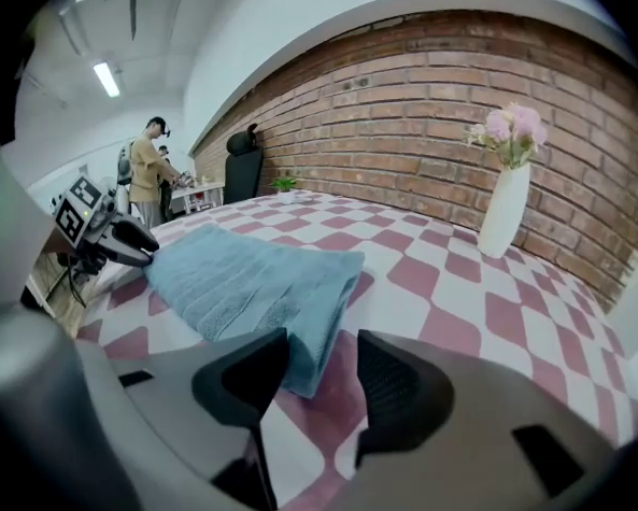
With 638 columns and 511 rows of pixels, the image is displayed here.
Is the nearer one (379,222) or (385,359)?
(385,359)

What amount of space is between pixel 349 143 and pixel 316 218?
0.377 meters

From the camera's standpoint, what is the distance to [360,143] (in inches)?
20.12

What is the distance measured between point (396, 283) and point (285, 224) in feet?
0.934

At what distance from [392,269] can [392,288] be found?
0.142 ft

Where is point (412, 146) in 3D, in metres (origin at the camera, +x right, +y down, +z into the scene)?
(0.286, -0.335, 0.400)

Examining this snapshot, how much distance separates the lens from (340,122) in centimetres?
52.5

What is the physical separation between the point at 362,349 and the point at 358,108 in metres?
0.700

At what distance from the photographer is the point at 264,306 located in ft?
0.430

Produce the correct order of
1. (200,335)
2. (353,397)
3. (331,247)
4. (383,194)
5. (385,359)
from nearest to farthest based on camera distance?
(385,359) < (353,397) < (200,335) < (331,247) < (383,194)

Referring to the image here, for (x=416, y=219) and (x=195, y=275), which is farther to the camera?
(x=416, y=219)

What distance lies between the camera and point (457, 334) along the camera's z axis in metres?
0.124

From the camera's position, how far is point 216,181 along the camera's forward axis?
6.343 feet

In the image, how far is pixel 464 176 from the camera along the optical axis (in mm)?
332

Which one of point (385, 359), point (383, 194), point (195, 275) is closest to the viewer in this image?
point (385, 359)

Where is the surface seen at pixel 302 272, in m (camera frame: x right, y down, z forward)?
(-0.015, 0.016, 0.151)

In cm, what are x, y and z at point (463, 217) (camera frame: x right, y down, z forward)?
(42.4, -11.0, 37.5)

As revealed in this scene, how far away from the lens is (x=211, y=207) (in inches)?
59.43

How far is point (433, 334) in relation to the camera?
13.0cm

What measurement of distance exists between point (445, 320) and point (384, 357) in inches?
5.08

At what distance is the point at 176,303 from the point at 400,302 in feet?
0.839

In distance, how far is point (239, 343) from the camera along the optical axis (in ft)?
0.220

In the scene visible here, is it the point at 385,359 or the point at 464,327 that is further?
the point at 464,327
